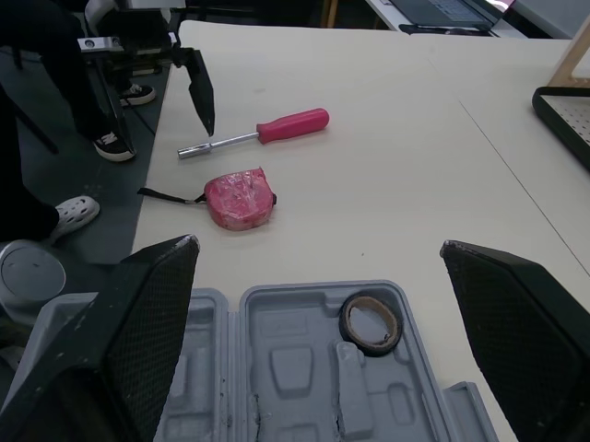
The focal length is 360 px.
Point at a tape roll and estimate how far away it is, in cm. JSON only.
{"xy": [365, 301], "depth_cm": 26.0}
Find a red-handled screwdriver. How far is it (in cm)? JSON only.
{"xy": [308, 122], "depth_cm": 39.5}
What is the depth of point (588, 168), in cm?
40.5
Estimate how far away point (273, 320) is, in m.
0.26
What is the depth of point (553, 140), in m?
0.45
